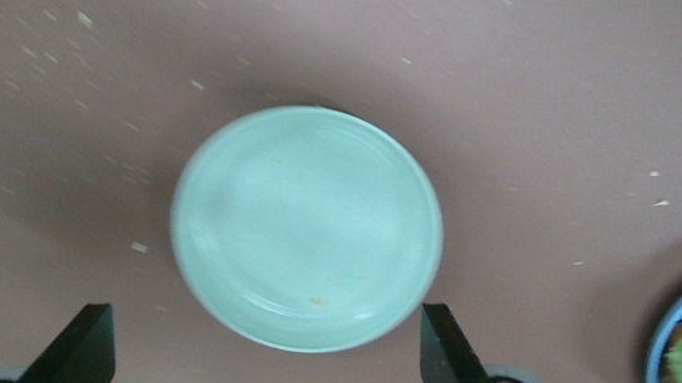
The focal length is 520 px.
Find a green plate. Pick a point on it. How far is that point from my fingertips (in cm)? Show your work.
Where the fingertips would meet: pixel (269, 314), depth ≈ 16.4 cm
Green plate: pixel (307, 227), depth ≈ 40.9 cm
Ahead = object depth − fingertip depth = 40.9 − 16.4 = 24.5 cm
Right of the fingertips ≈ 1.5 cm
Down from the fingertips ≈ 2.4 cm
Total distance = √(ahead² + right² + down²) = √(24.5² + 1.5² + 2.4²) = 24.7 cm
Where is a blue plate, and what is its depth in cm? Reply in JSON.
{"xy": [658, 348], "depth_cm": 39.4}
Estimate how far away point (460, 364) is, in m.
0.115
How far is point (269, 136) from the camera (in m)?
0.393
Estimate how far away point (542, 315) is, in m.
0.417
